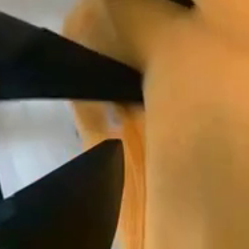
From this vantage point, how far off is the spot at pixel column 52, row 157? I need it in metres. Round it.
0.26 m
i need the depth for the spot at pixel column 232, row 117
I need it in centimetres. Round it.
9 cm
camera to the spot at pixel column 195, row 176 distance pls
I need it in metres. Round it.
0.10 m
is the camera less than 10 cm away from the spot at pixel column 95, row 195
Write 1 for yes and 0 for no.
1
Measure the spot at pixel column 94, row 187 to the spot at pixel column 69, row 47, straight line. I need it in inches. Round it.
3 in
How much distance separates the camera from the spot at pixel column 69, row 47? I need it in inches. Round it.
6 in
